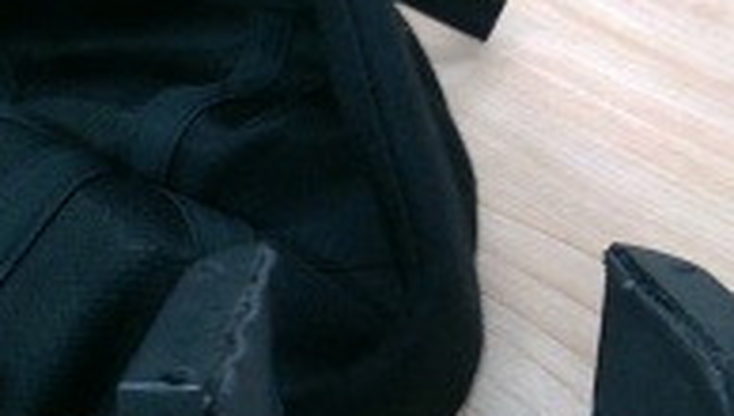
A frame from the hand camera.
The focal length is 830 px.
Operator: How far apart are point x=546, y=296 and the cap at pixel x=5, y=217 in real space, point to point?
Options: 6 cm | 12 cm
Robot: 12 cm
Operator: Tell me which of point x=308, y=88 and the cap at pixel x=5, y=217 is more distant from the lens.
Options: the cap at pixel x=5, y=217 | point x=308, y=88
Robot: point x=308, y=88
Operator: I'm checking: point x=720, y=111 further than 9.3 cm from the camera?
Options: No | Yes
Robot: Yes
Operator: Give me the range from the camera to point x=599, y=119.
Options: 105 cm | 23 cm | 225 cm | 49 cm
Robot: 23 cm
